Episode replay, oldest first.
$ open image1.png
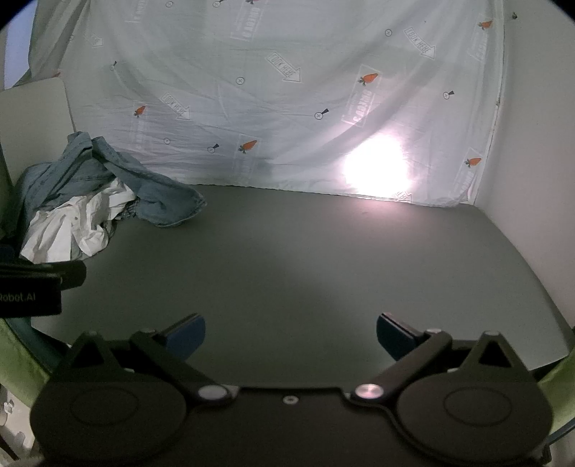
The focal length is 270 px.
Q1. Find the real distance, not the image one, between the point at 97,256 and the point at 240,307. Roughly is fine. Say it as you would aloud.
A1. forty-one centimetres

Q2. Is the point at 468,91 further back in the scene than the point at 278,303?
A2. yes

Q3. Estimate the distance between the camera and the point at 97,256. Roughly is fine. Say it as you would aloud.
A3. fifty-two centimetres

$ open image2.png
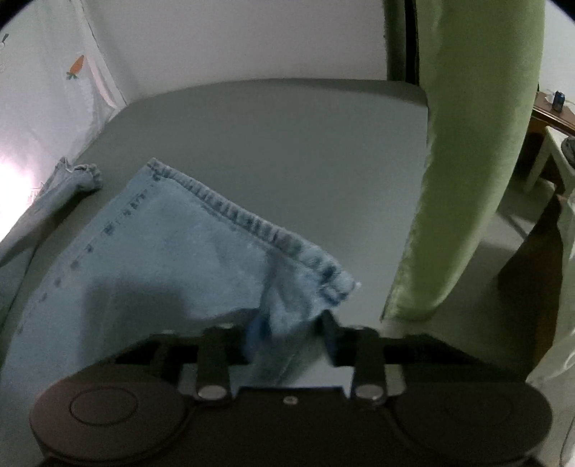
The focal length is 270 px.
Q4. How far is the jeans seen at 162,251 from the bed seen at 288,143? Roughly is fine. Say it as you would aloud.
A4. seventeen centimetres

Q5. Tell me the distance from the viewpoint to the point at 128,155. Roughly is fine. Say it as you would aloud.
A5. thirty-seven centimetres

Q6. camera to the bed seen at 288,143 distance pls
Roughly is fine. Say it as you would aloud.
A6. twenty-seven centimetres

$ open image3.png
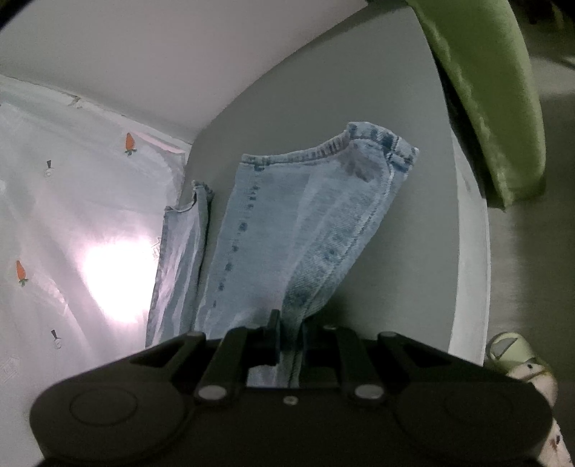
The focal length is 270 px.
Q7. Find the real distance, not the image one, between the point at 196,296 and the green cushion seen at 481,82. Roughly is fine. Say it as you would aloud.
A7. sixty-four centimetres

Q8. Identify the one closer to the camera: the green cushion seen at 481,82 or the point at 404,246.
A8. the point at 404,246

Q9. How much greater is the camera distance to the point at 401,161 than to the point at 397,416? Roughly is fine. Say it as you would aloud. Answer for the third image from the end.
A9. seventy-six centimetres

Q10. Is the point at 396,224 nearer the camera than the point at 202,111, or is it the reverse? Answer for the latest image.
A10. the point at 396,224

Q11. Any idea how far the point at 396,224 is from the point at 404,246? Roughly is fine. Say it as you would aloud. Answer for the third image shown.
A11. two centimetres

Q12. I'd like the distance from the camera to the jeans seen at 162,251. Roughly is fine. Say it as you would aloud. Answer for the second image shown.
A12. twenty-one centimetres

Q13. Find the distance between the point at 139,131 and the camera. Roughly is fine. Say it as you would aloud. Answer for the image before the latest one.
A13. forty-two centimetres

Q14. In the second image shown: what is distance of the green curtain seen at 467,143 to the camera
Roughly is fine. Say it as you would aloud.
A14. twenty-nine centimetres

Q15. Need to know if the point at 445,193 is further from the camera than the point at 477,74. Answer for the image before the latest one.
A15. yes

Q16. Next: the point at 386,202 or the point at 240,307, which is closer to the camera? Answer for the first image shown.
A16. the point at 240,307

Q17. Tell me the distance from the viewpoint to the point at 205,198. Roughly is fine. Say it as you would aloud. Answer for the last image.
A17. forty-five centimetres

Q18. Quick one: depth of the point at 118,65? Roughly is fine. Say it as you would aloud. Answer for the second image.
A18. forty-seven centimetres

